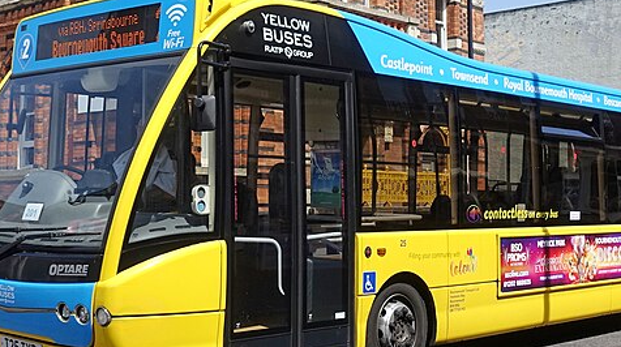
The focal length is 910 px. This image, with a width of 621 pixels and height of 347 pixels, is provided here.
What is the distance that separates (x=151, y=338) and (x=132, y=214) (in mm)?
857

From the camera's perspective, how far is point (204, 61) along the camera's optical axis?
6.75 metres

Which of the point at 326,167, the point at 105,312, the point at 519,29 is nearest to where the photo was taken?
the point at 105,312

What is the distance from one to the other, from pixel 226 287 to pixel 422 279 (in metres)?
2.31

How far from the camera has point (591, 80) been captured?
3850cm

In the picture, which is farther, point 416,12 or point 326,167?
point 416,12

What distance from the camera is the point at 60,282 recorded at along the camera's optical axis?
21.1 feet

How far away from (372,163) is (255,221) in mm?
1434

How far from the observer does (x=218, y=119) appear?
6.85 metres

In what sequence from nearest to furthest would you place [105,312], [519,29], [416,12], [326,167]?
[105,312], [326,167], [416,12], [519,29]

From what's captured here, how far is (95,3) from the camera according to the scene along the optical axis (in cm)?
750

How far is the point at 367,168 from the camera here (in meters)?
7.89

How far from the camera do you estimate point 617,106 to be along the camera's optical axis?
37.4 feet

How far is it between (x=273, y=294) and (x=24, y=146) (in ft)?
7.45

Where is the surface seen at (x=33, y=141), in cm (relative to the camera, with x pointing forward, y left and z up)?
(726, 216, 25)

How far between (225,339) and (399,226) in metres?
2.17

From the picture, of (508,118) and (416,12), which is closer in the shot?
(508,118)

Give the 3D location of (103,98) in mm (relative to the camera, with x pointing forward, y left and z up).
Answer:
(7062, 1573, 573)

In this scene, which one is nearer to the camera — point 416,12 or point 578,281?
point 578,281

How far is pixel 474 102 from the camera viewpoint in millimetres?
9187

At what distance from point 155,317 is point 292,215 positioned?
4.80 feet

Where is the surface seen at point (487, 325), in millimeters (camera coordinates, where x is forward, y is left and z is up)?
(9026, -1773, -1526)

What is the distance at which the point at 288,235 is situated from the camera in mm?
7190
